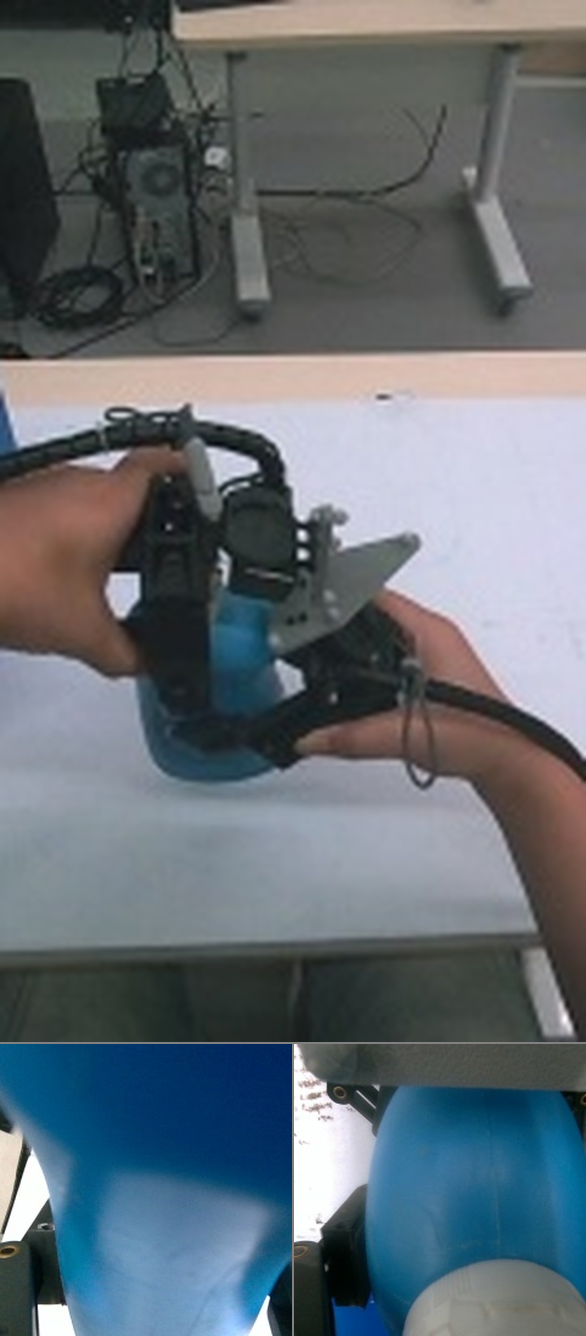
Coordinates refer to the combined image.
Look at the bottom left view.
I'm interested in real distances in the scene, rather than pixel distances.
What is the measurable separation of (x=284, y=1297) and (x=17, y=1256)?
7.2 centimetres

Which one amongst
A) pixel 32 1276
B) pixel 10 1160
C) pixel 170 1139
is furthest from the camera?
pixel 10 1160

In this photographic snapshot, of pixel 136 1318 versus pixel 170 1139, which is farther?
pixel 136 1318

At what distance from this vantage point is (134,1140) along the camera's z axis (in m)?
0.04

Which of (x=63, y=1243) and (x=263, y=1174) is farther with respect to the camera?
(x=63, y=1243)

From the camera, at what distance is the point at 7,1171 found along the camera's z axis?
120.5cm

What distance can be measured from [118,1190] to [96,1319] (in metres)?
0.05

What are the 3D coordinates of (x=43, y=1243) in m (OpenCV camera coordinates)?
(-0.032, 0.017, 0.079)

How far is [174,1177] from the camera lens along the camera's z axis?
47mm

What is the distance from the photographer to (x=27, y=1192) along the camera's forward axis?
0.27 metres

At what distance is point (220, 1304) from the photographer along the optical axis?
0.07 meters

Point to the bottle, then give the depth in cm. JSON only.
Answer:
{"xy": [162, 1195], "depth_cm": 4.9}

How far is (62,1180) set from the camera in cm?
5.3

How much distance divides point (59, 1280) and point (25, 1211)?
0.634 feet

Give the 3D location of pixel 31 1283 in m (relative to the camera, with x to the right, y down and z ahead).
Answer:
(-0.028, 0.023, 0.061)

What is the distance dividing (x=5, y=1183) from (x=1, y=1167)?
12.0cm

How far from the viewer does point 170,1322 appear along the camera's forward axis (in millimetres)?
70

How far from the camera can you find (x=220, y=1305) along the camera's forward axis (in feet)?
0.23
